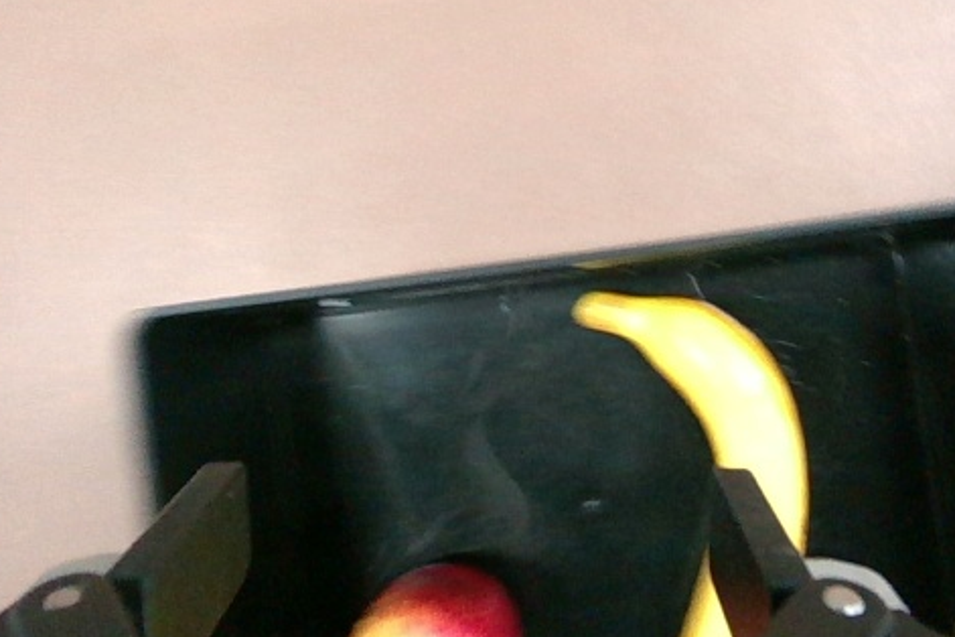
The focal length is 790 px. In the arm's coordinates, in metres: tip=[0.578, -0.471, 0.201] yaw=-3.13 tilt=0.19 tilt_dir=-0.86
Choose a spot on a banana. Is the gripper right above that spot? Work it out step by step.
Banana: pixel (704, 354)
Spot straight below the gripper: (560, 370)
Error right in the picture ≈ 0.062 m
Error up in the picture ≈ 0.010 m
Picture right, in the arm's axes = (cos(yaw), sin(yaw)) = (cos(-3.13), sin(-3.13)) = (-1.000, -0.012)
Picture up, in the arm's axes = (-sin(yaw), cos(yaw)) = (0.012, -1.000)
Move = error right × picture right + error up × picture up = 0.062 × (-1.000, -0.012) + 0.010 × (0.012, -1.000) = (-0.062, -0.011) m
New position = tip + move = (0.578, -0.471) + (-0.062, -0.011) = (0.516, -0.482) m
Distance to move = √((-0.062)² + (-0.011)²) = 0.063 m
Lined up (within 0.02 m)? 0.063 ≥ 0.02, so no
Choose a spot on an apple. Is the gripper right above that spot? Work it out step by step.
Apple: pixel (443, 629)
Spot straight below the gripper: (560, 370)
Error right in the picture ≈ -0.044 m
Error up in the picture ≈ -0.093 m
Picture right, in the arm's axes = (cos(yaw), sin(yaw)) = (cos(-3.13), sin(-3.13)) = (-1.000, -0.012)
Picture up, in the arm's axes = (-sin(yaw), cos(yaw)) = (0.012, -1.000)
Move = error right × picture right + error up × picture up = -0.044 × (-1.000, -0.012) + (-0.093) × (0.012, -1.000) = (0.043, 0.094) m
New position = tip + move = (0.578, -0.471) + (0.043, 0.094) = (0.621, -0.377) m
Distance to move = √(0.043² + 0.094²) = 0.103 m
Lined up (within 0.02 m)? 0.103 ≥ 0.02, so no
